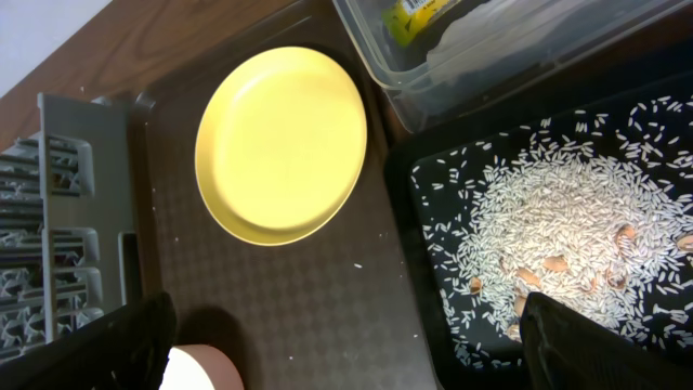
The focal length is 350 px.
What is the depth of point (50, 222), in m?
0.342
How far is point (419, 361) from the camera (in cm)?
26.9
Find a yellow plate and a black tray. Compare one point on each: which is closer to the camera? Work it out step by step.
Yellow plate: at (279, 146), depth ~ 33.7 cm
Black tray: at (531, 107), depth ~ 25.5 cm
Compare the depths: 25.5 < 33.7
Answer: black tray
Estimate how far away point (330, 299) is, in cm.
30.3
